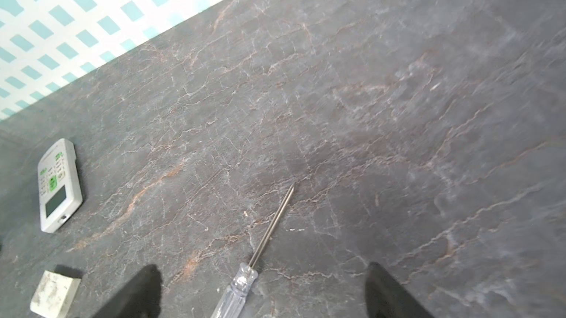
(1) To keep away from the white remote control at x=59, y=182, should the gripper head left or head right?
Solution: right
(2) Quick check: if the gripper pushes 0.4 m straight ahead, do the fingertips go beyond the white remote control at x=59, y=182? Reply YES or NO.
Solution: YES
